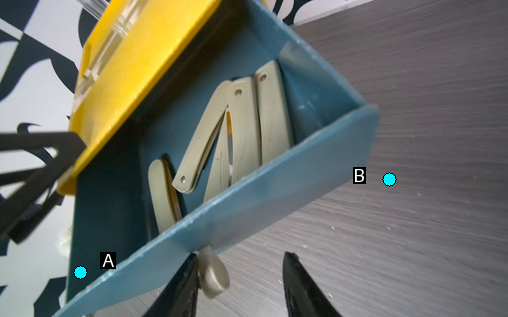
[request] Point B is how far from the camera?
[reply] Roughly 206 mm from the viewpoint.
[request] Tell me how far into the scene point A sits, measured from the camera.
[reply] The depth is 120 mm.
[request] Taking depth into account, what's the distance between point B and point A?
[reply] Around 297 mm.
